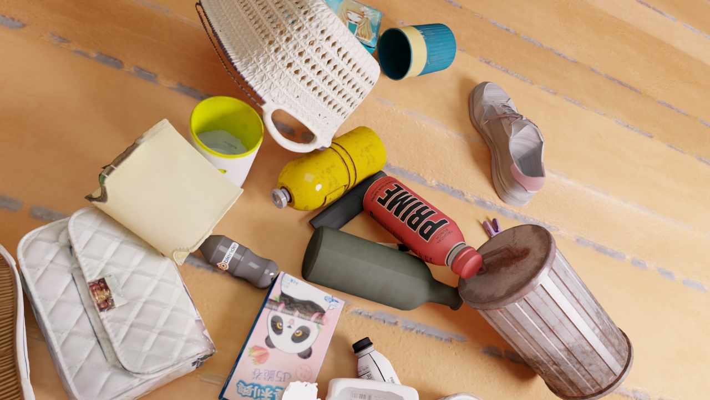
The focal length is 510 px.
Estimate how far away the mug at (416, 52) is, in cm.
84.9
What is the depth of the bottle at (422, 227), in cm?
64.8
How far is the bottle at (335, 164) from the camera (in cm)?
67.4
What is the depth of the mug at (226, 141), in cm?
61.1
